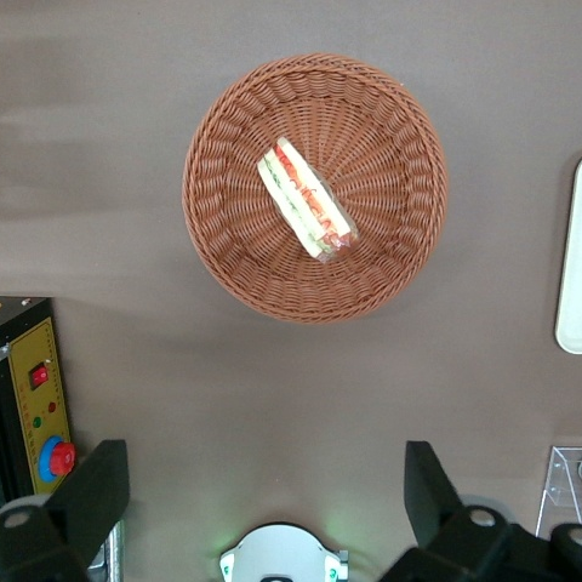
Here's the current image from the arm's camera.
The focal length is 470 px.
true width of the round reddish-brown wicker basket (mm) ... 290
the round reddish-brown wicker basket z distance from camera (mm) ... 533
